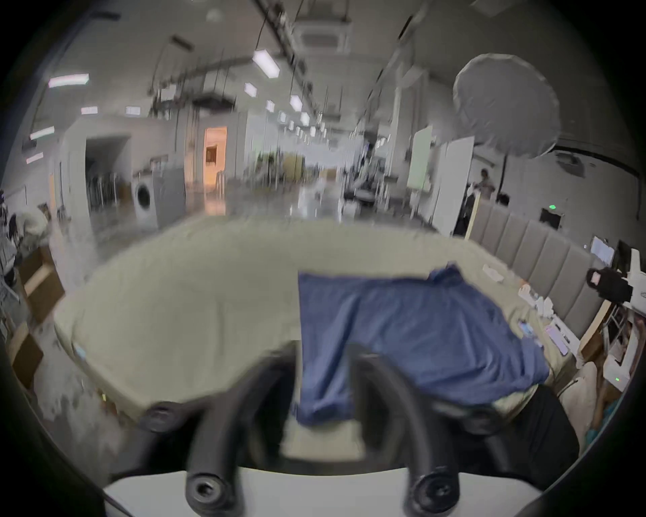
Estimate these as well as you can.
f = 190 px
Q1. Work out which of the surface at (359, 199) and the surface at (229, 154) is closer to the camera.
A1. the surface at (359, 199)

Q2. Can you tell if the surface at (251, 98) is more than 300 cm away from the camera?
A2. yes

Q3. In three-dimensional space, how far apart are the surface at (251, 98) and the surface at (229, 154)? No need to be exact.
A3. about 253 cm

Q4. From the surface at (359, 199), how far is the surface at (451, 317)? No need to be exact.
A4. about 381 cm

